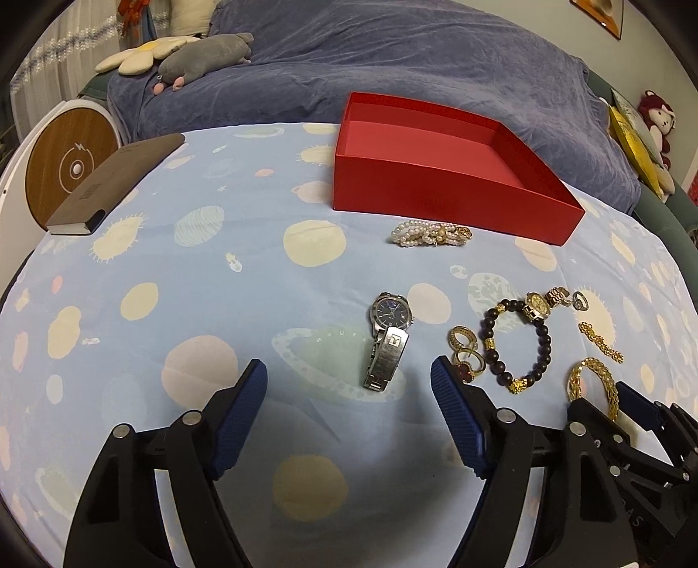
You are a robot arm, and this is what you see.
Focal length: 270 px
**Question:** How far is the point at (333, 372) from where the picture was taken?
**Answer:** Looks like 0.135 m.

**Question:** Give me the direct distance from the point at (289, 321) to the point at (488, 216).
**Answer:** Around 0.177 m.

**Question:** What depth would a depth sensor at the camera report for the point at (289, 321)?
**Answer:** Approximately 0.150 m.

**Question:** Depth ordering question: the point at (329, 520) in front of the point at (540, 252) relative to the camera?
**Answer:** Yep

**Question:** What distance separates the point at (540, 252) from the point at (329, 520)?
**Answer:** Approximately 0.261 m.

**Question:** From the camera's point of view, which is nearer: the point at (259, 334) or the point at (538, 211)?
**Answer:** The point at (259, 334) sits closer.

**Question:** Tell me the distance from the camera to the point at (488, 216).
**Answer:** It's roughly 0.198 m from the lens.

